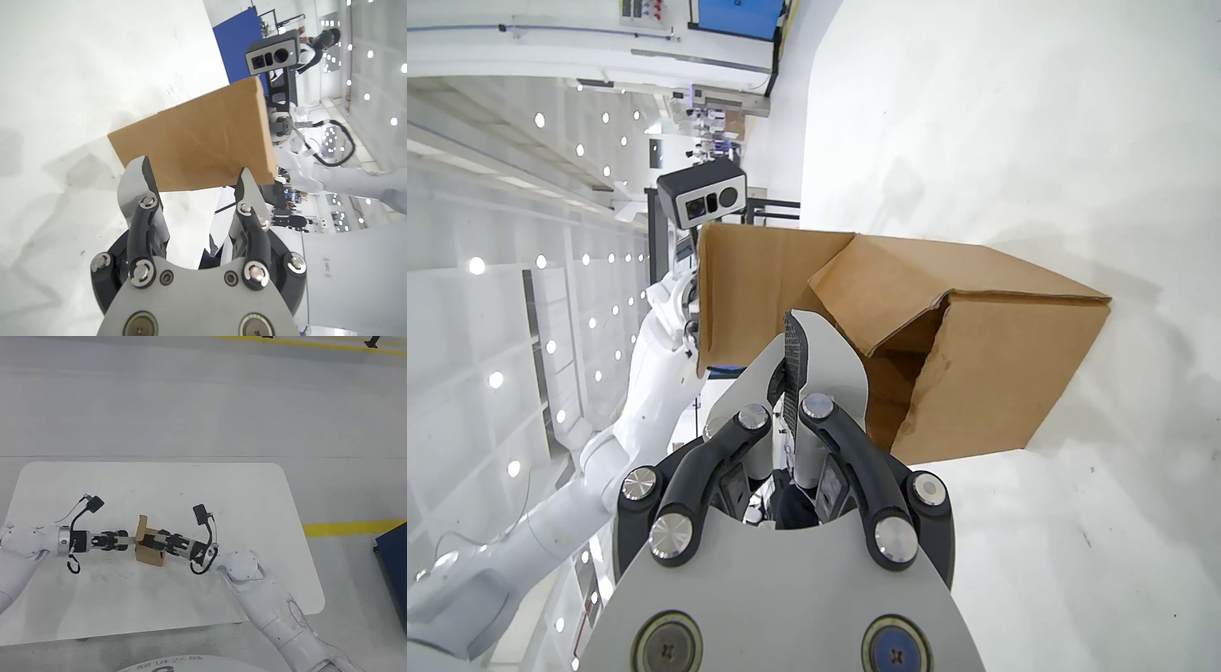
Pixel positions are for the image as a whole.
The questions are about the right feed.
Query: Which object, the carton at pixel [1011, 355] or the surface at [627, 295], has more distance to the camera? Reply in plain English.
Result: Between the carton at pixel [1011, 355] and the surface at [627, 295], the more distant from the lens is the surface at [627, 295].
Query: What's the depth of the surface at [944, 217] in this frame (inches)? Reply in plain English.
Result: From the lens, the surface at [944, 217] is about 8.0 in away.
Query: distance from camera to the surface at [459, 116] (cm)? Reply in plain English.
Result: The surface at [459, 116] has a depth from the camera of 309.7 cm.
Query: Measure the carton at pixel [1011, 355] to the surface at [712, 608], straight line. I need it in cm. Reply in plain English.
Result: Going straight from the carton at pixel [1011, 355] to the surface at [712, 608] covers 12.2 cm.
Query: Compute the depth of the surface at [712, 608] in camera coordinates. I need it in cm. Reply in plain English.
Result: The camera is separated from the surface at [712, 608] by 5.0 cm.
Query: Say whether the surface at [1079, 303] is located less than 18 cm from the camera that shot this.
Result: yes
